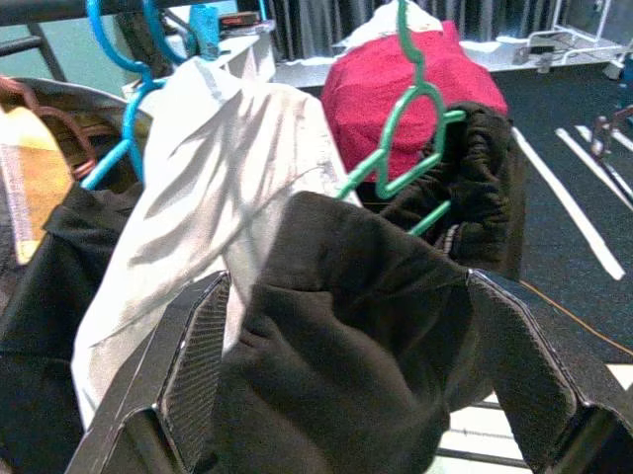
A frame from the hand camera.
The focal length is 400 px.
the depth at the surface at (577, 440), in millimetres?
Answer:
about 68 millimetres
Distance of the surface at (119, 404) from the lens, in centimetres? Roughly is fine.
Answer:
about 7 centimetres
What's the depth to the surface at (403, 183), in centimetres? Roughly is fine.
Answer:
about 33 centimetres
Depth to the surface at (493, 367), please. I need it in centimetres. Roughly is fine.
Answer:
about 9 centimetres
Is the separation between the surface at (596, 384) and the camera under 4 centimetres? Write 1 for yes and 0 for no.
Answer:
0
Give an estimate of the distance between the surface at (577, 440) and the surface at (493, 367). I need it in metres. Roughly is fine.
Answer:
about 0.03 metres
